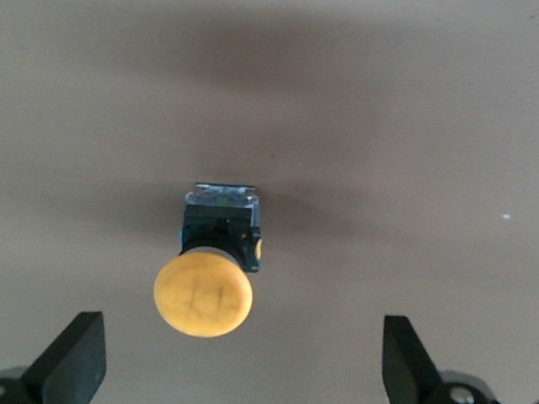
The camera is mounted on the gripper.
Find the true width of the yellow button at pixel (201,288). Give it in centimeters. It's about 4 centimeters across.
